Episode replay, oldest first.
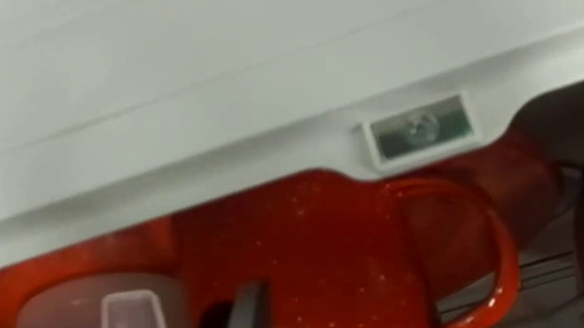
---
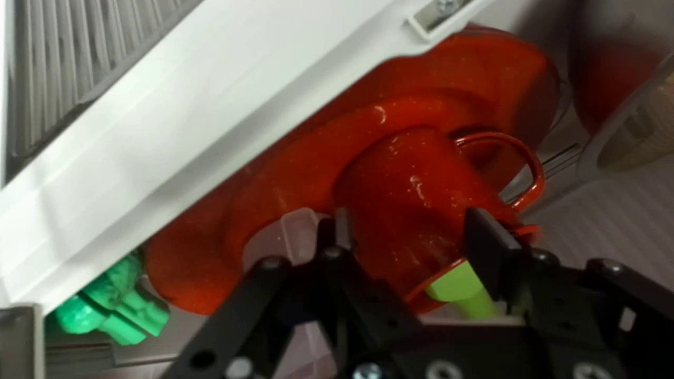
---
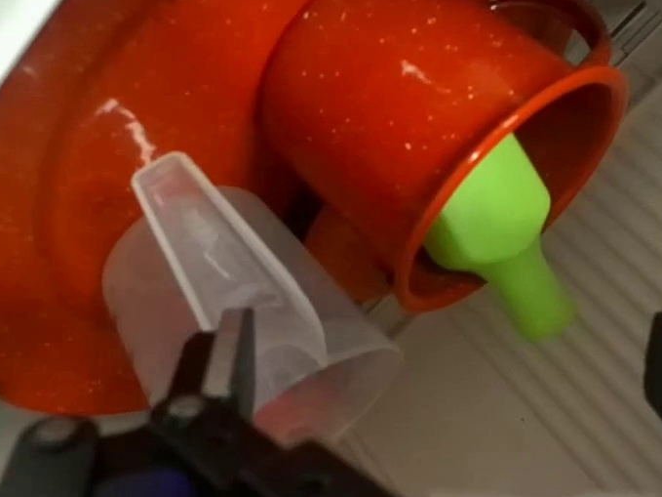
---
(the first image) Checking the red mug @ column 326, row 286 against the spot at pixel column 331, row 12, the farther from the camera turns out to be the red mug @ column 326, row 286.
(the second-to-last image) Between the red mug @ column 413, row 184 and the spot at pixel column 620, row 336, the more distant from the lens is the red mug @ column 413, row 184.
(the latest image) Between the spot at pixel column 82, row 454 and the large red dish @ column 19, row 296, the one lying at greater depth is the large red dish @ column 19, row 296.
